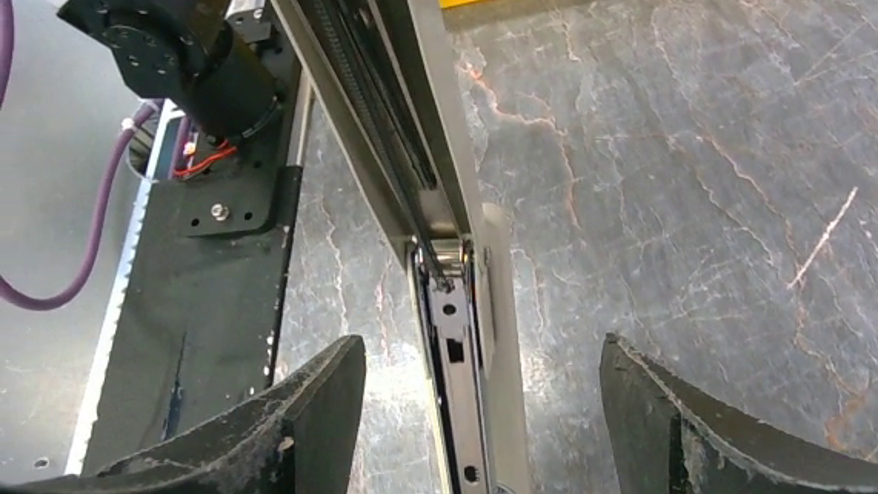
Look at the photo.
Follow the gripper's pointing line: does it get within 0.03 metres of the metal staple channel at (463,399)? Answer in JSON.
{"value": false}
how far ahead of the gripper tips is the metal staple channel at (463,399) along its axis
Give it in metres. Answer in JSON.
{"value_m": 0.013}
